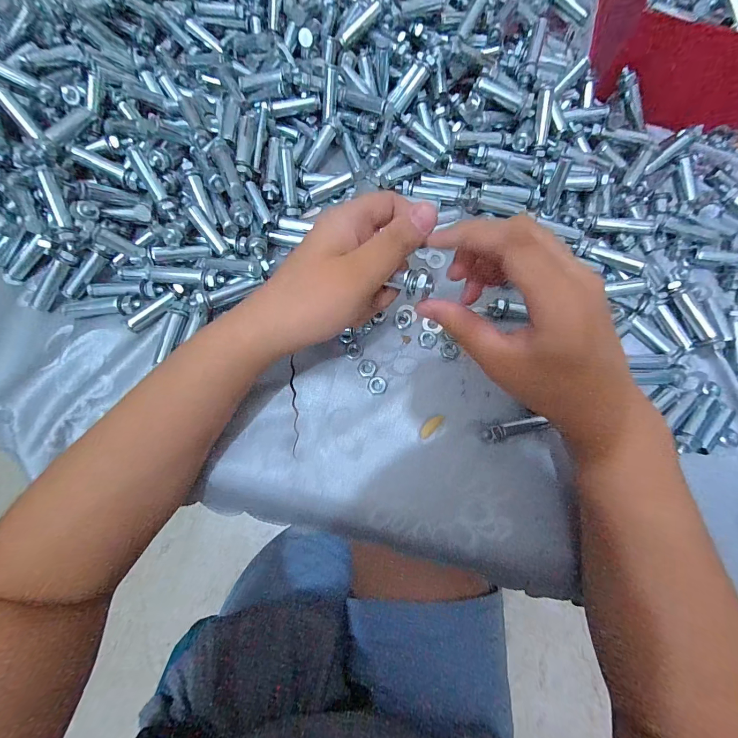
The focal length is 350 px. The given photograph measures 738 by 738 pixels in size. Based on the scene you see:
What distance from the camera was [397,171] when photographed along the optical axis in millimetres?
299

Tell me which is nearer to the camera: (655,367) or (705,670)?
(705,670)

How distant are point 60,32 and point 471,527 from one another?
512 millimetres

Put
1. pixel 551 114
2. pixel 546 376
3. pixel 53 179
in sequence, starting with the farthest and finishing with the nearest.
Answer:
pixel 551 114
pixel 53 179
pixel 546 376

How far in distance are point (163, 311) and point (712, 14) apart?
1.690ft

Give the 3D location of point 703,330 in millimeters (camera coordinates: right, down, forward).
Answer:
(252, -29, 264)

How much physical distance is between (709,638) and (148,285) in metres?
0.408

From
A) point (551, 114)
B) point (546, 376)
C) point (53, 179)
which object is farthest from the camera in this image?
point (551, 114)

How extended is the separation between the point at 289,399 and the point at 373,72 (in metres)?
0.290

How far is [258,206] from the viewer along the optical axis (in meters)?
0.272

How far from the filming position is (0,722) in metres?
0.159

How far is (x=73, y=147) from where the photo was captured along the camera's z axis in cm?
25.9

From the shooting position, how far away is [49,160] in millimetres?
250

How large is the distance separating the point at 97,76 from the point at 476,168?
0.315 meters

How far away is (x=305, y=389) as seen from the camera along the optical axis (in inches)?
10.13

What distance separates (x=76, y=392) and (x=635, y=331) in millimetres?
422

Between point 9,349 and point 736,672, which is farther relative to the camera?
point 9,349

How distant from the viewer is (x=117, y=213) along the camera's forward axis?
0.906 feet

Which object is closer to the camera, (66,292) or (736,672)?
(736,672)

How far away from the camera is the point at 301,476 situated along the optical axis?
24.4cm

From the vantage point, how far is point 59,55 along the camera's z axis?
0.955 ft

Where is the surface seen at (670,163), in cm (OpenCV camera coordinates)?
(27.0, -18.4, 31.2)

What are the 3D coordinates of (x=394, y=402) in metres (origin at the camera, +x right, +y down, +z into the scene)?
(0.019, 0.025, 0.259)
